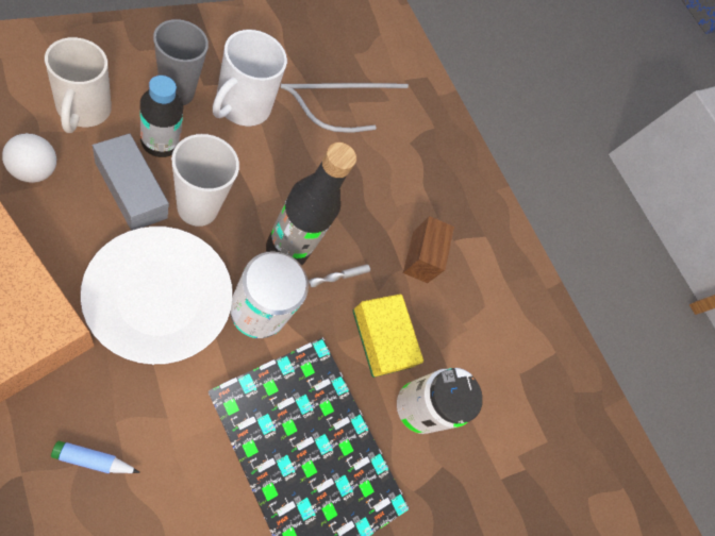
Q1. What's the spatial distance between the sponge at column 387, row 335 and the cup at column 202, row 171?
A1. ~31.3 cm

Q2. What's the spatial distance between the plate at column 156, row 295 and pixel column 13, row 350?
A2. ~16.7 cm

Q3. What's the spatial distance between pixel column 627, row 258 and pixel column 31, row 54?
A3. ~189.8 cm

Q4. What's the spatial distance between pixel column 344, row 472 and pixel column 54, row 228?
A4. ~45.2 cm

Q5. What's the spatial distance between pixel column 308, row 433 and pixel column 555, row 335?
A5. ~41.4 cm

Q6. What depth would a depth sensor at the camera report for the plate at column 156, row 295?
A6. ~64.4 cm

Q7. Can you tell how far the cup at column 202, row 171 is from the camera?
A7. ~67.8 cm

